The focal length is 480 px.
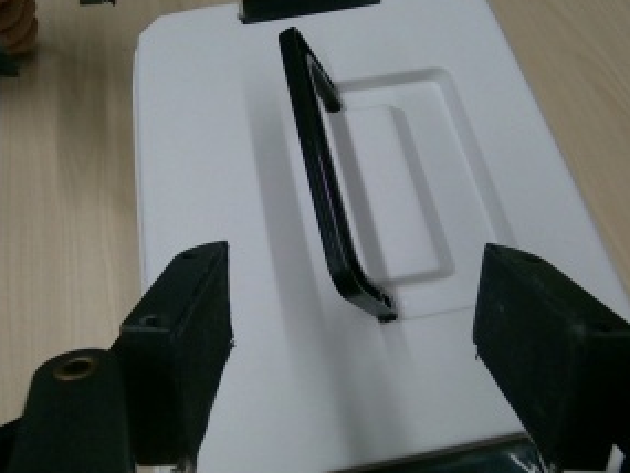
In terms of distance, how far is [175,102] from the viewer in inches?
8.35

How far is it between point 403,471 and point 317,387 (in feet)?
0.12

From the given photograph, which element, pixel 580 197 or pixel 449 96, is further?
pixel 449 96

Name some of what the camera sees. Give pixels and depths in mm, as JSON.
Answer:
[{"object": "handle", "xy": [326, 186], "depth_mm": 154}]

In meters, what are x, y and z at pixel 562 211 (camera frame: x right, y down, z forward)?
(0.098, -0.010, 0.192)

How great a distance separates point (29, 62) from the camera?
1.375 feet

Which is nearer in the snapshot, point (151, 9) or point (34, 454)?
point (34, 454)

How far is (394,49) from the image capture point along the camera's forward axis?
0.23m

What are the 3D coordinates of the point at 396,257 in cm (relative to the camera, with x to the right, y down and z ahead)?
(3.1, 0.8, 18.4)

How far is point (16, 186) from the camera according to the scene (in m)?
0.37

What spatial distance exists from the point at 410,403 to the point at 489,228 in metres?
0.08

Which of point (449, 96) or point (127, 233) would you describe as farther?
point (127, 233)

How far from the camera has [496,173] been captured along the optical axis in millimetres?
199

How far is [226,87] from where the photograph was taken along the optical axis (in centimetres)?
21.5

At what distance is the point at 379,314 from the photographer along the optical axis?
6.56 inches

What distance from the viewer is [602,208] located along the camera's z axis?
0.35m

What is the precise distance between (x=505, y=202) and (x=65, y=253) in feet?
0.98

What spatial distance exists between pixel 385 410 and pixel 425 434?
0.048 ft
